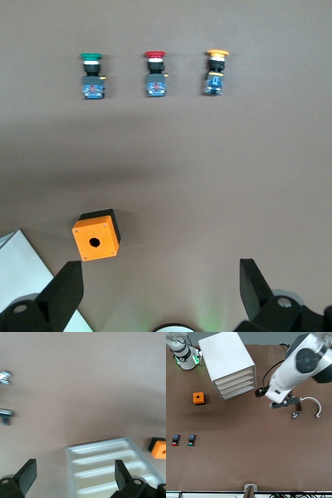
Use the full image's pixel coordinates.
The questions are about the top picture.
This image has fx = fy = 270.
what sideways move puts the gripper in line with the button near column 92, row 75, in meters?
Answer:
left: 0.140 meters
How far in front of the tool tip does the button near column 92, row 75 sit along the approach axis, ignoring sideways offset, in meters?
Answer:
0.338 meters
